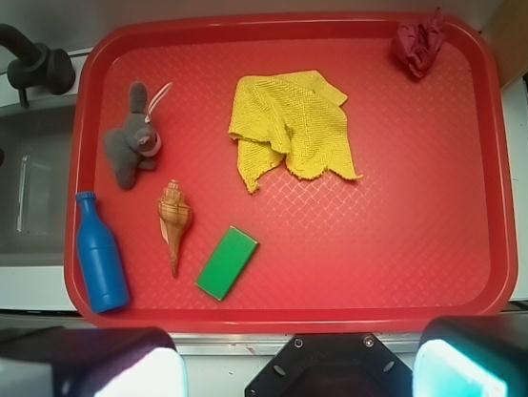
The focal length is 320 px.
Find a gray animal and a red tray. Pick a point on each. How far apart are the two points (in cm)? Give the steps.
Gray animal: at (131, 145), depth ~ 27.7 cm
Red tray: at (429, 248), depth ~ 29.3 cm
Gap in the image plane ~ 28.9 cm
Depth gap = 29.3 - 27.7 = 1.6 cm
Distance = sqrt(gap in the image plane**2 + depth gap**2) = sqrt(28.9**2 + 1.6**2) = 28.9 cm
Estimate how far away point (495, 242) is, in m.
0.289
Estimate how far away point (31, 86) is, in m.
0.305
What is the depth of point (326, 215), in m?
0.297
